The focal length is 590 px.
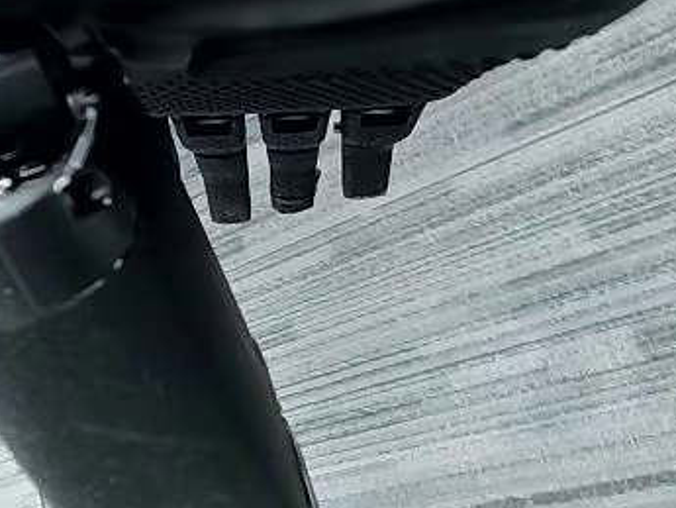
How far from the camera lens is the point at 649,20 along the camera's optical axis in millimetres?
634

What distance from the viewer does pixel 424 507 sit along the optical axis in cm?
63.1

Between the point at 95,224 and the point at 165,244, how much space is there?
1.1 cm

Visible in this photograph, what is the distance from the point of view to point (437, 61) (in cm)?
7.2

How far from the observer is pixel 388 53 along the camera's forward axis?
0.222 ft

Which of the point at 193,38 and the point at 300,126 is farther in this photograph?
the point at 300,126

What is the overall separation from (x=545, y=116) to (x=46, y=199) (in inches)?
25.63

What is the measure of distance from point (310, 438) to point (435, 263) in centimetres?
23.9

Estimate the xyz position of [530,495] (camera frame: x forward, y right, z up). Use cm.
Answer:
(60.4, 17.5, -22.7)

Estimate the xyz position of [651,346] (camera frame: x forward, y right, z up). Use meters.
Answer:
(0.594, 0.272, -0.083)

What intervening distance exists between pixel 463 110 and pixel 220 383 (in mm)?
640

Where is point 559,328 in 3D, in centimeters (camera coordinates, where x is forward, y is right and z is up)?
(61.9, 20.4, -7.1)

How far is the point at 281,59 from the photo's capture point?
67 millimetres

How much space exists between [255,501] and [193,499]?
0.034ft

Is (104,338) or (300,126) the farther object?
(300,126)

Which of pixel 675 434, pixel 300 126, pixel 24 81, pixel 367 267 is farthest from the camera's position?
pixel 367 267

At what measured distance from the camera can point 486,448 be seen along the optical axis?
0.622 m

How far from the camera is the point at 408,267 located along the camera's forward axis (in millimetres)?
673

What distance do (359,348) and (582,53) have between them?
370mm

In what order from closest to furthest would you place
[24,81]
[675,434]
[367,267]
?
1. [24,81]
2. [675,434]
3. [367,267]

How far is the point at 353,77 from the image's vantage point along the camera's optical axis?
0.072 m

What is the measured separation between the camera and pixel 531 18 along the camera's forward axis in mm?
65

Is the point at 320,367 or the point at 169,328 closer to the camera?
the point at 169,328
